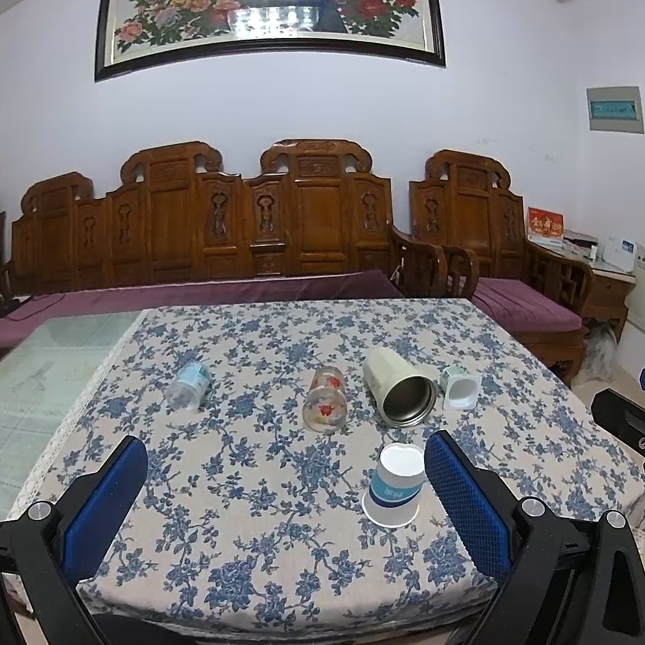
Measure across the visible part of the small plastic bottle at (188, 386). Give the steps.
Real size ≈ 5.8 cm
Endpoints: (174, 378), (205, 396)
Apparent size = √((205 - 174)² + (396 - 378)²) = 36 px
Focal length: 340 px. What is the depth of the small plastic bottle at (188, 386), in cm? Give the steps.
Depth = focal length · real size / apparent size = 340 · 5.8 / 36 = 54.8 cm
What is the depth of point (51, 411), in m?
0.531
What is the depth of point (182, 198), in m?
1.482
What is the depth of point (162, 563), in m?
0.300
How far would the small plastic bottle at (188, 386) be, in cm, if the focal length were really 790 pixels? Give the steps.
Depth = focal length · real size / apparent size = 790 · 5.8 / 36 = 127.3 cm
